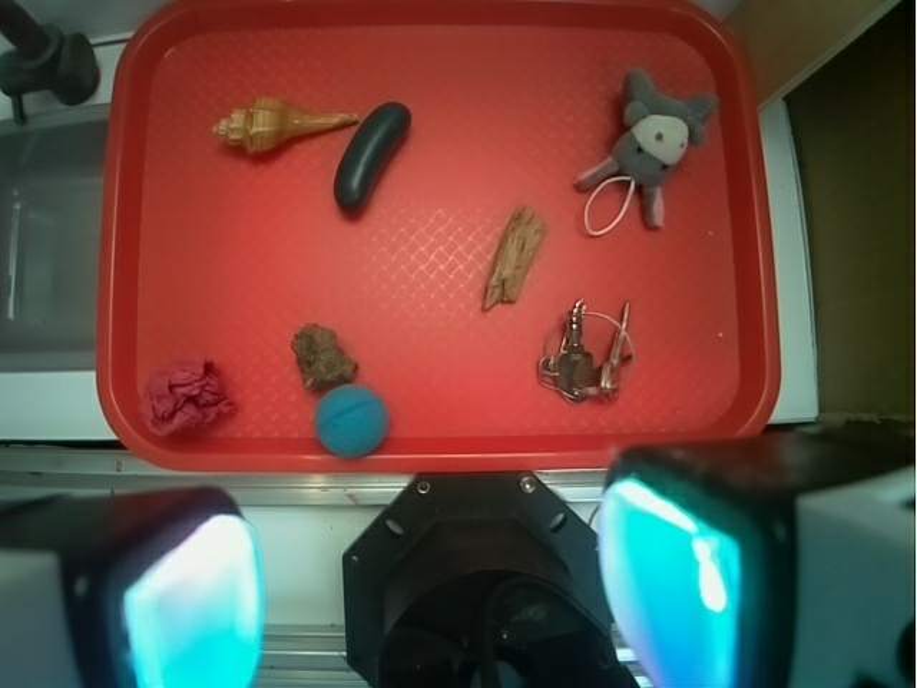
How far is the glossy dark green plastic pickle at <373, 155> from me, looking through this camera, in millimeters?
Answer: 263 millimeters.
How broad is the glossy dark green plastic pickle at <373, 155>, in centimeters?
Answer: 2.4 centimeters.
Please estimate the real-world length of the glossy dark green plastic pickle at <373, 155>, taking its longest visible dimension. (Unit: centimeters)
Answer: 6.8 centimeters.
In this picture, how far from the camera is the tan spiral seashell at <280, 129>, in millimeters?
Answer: 267 millimeters.
